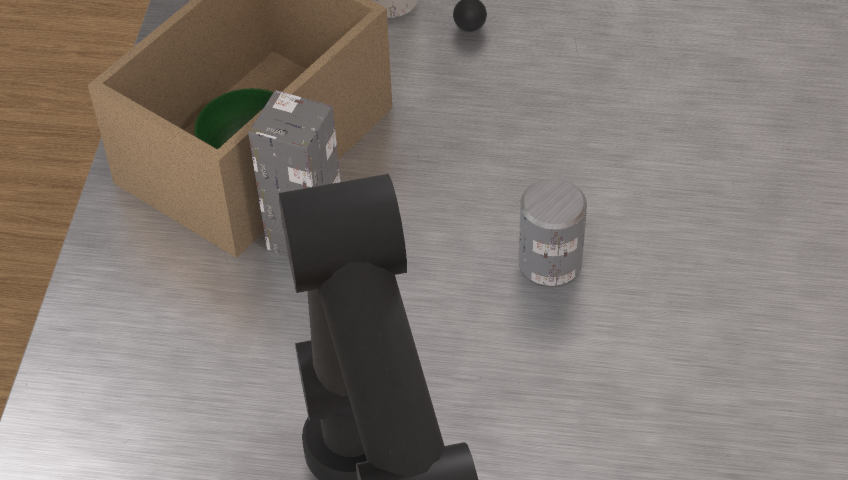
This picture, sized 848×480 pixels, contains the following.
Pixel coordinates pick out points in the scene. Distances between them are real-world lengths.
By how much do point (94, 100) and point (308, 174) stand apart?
0.287 m

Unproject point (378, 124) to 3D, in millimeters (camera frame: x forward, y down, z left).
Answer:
(2019, -145, 57)

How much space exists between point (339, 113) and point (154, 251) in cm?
27.5

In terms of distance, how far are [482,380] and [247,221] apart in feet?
1.107

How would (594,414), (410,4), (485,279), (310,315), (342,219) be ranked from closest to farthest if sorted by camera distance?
(342,219) < (310,315) < (594,414) < (485,279) < (410,4)

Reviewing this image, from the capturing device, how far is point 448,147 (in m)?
1.991

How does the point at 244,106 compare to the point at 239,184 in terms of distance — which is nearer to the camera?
the point at 239,184

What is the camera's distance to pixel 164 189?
1889mm

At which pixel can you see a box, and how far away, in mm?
(291, 155), 1737 mm

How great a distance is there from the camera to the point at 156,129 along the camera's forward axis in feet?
5.908

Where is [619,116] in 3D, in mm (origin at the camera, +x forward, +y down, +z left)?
(2017, -155, -245)

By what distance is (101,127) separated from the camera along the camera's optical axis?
188.7 cm

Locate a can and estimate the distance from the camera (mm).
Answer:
(552,231), 1769 mm

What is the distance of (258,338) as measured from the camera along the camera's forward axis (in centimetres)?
181.4

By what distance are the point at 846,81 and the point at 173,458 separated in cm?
97.2

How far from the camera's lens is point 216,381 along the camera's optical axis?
1.778m

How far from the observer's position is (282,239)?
186.4 cm

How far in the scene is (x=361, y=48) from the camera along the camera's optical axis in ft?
6.235

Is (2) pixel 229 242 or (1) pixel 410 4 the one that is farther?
(1) pixel 410 4
